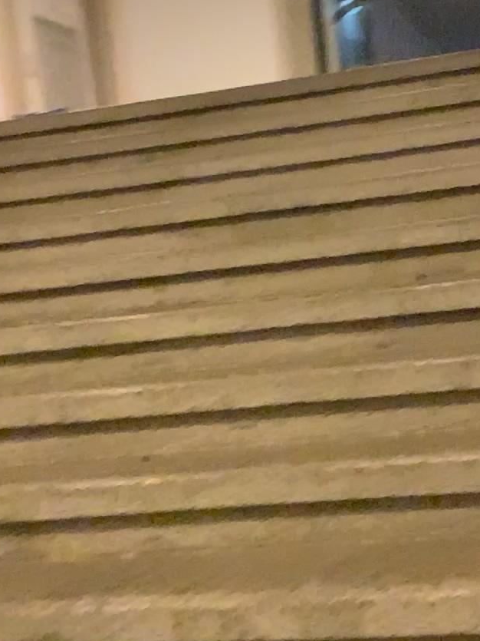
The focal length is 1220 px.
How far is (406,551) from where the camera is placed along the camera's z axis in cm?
215

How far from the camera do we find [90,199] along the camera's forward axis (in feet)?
13.2

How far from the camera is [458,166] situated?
3.61 meters

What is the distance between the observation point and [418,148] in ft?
12.5

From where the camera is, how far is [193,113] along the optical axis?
4613 millimetres

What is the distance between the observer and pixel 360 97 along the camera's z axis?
435 cm

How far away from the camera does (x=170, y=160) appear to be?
4.20m
